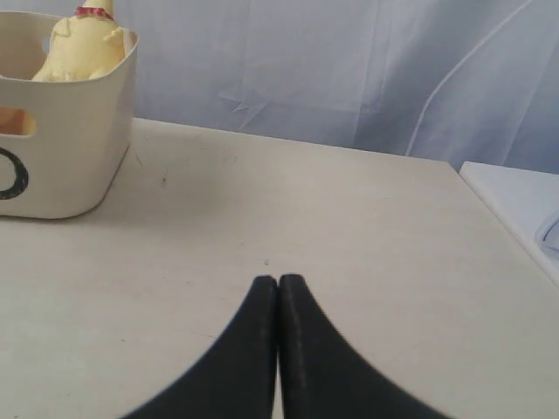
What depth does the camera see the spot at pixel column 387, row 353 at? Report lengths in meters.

approx. 0.361m

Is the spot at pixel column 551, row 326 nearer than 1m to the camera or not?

yes

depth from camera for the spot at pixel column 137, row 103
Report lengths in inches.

approx. 32.0in

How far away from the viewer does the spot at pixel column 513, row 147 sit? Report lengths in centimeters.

approx. 85.6cm

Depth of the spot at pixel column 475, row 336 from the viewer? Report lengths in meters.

approx. 0.395m

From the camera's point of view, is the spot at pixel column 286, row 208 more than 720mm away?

no

